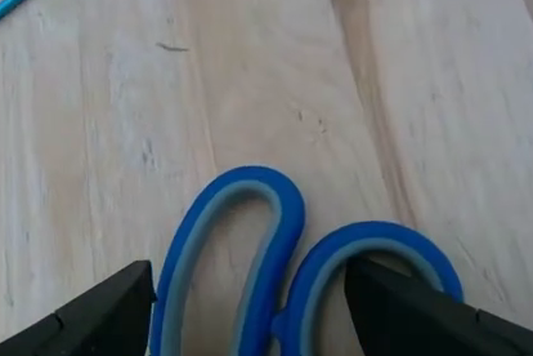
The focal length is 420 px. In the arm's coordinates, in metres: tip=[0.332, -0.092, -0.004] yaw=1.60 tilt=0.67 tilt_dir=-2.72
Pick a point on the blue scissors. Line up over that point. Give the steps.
Blue scissors: at (294, 290)
Where the gripper would land: (246, 271)
Error right in the image ≈ 0.012 m
Error up in the image ≈ -0.004 m
Image right, in the arm's axes = (cos(yaw), sin(yaw)) = (cos(1.60), sin(1.60)) = (-0.029, 1.000)
Image up, in the arm's axes = (-sin(yaw), cos(yaw)) = (-1.000, -0.029)
Move = error right × image right + error up × image up = 0.012 × (-0.029, 1.000) + (-0.004) × (-1.000, -0.029) = (0.004, 0.012) m
Target = tip + move = (0.332, -0.092) + (0.004, 0.012) = (0.336, -0.080) m
Length of the move = √(0.004² + 0.012²) = 0.013 m
Lined up before moving (within 0.02 m)? 0.013 < 0.02, so yes
